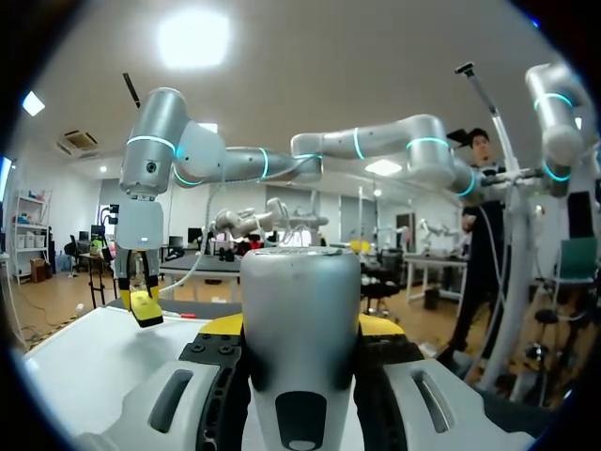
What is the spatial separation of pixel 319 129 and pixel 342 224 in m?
2.877

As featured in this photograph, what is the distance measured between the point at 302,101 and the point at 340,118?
61.6cm

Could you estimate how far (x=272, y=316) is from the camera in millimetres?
68

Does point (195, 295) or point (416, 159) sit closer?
point (416, 159)

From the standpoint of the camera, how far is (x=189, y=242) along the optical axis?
12.284 feet

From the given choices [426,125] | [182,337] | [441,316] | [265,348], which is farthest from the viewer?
[441,316]

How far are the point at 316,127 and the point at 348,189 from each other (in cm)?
272.4

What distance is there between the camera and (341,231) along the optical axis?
512.4cm

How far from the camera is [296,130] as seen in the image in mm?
2752

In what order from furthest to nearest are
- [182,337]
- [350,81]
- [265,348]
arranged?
1. [350,81]
2. [182,337]
3. [265,348]

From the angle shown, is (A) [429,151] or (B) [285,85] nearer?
(A) [429,151]

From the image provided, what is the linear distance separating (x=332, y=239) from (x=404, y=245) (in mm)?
1943

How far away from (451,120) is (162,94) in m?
3.144

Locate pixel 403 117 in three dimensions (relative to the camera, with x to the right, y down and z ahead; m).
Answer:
(1.341, -1.567, 2.154)

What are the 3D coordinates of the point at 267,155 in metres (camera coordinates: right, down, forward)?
(-0.102, -0.207, 0.502)

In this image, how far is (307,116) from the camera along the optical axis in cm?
238.3

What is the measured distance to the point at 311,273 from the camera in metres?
0.069

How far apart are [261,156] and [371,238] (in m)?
4.945

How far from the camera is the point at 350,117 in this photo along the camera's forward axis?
7.742 ft

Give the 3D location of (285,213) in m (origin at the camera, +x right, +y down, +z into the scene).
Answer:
(-0.153, -0.141, 1.499)

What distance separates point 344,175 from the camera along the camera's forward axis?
174.29 inches

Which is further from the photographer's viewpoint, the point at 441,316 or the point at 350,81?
the point at 441,316

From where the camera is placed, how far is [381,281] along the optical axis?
7.518 ft
